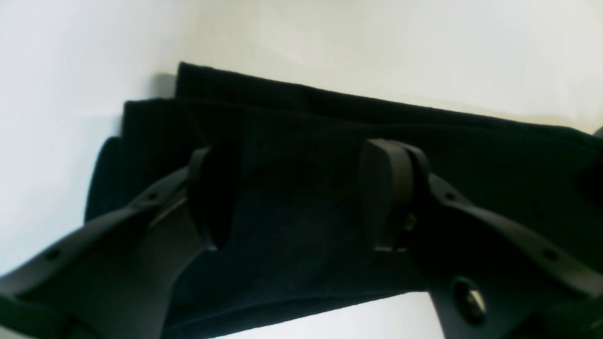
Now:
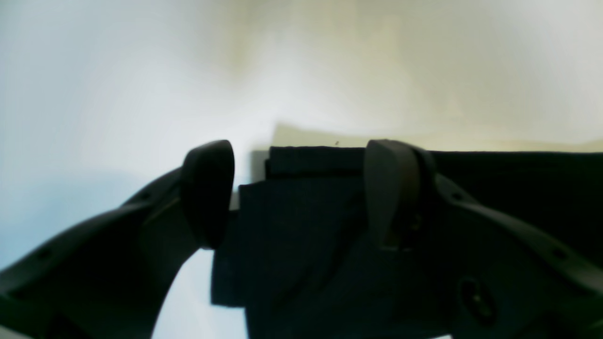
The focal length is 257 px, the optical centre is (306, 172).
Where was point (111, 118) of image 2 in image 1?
out of view
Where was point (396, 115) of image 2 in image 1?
[341, 63]
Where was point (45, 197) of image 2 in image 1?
out of view
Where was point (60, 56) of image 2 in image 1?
out of view
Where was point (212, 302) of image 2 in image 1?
hidden
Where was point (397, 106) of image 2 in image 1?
[343, 53]
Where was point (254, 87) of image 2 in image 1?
[167, 22]
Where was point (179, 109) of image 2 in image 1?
[62, 45]
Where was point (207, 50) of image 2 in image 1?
out of view
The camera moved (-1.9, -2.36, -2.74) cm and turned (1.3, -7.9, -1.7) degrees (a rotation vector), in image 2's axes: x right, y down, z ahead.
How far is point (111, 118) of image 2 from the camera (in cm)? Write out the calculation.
Same point in image 1: out of view, so can't triangulate
Estimated depth ≈ 17.4 cm
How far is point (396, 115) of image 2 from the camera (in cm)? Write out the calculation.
Same point in image 1: (341, 63)
Lens distortion: small
Corrected for the turn = (341, 63) rotated by (-1.3, 7.9, 1.7) degrees = (381, 68)
Parallax in y = 68 - 115 = -47 px
Pixels from centre = 68 - 172 = -104 px
Depth = (focal length × move down - pixels from centre × move ahead) / parallax = (257 × (-2.36) - (-104) × (-2.74)) / (-47) = (-606.52 - 284.96) / (-47) = -891.48 / (-47) = 19.0 cm
